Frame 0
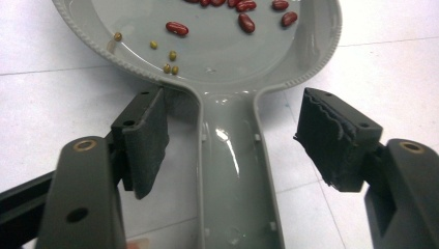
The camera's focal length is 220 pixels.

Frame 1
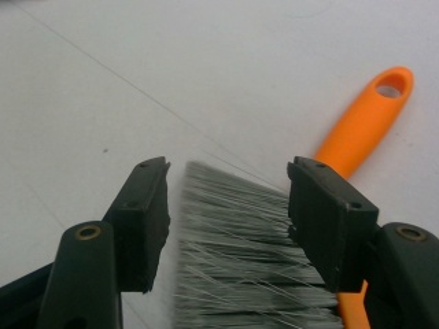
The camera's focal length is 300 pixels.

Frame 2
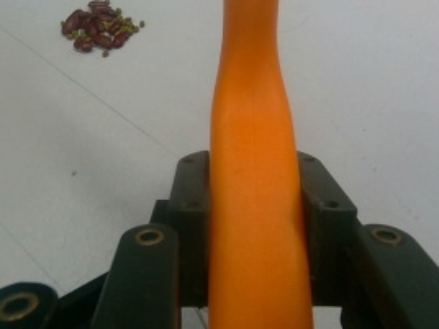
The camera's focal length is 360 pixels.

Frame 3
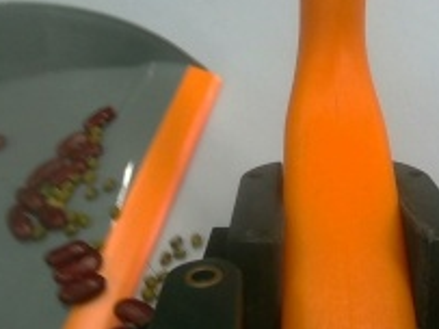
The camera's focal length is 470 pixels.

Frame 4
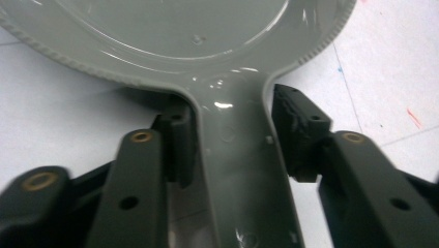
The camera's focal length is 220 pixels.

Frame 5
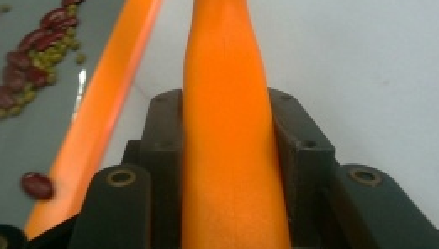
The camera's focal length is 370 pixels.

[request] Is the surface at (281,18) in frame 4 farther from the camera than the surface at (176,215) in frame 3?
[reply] Nope
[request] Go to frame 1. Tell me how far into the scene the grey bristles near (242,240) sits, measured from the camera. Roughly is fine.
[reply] 0.15 m
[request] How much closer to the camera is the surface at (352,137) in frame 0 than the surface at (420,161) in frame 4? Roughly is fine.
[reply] 0.07 m
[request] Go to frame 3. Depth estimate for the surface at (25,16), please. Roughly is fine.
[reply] 0.27 m
